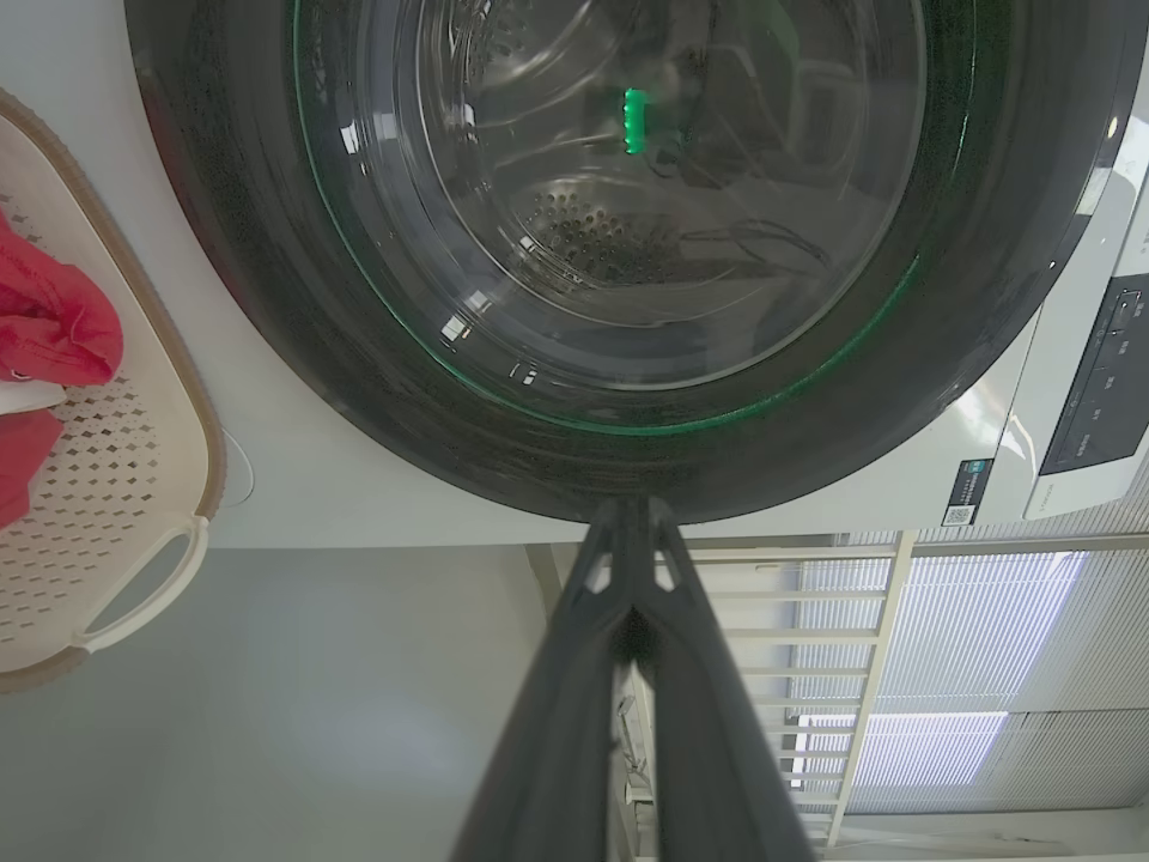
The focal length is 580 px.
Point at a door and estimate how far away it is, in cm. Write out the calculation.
Position in the image: (990, 298)
Endpoints: (211, 262), (1065, 262)
Apparent size = 1065 − 211 = 854 px
True size ≈ 47.7 cm
Depth = focal length × true size ÷ apparent size = 580 × 47.7 ÷ 854 = 32.4 cm
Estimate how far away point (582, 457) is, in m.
0.408
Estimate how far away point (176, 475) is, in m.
0.427
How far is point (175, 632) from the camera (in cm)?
55.0
